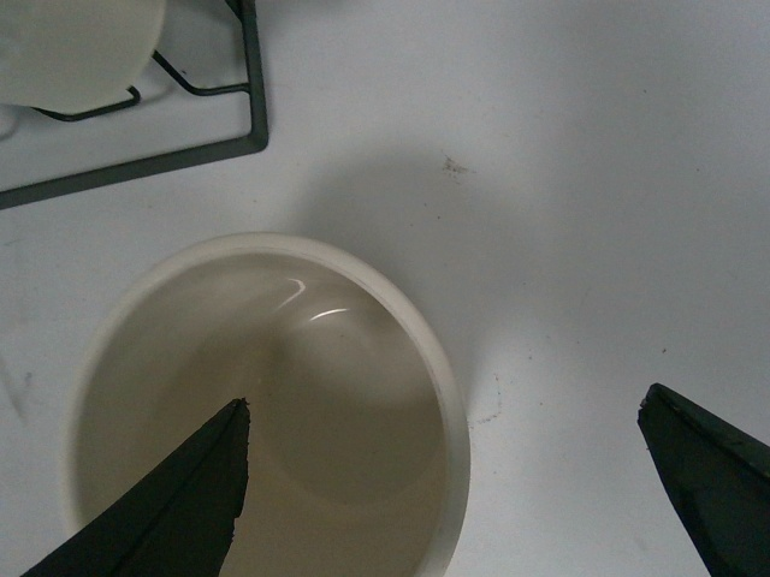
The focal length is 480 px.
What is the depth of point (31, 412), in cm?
21.5
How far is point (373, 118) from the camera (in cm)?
20.1
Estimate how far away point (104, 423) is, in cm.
11.7
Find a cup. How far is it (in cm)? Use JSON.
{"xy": [279, 321], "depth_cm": 18.6}
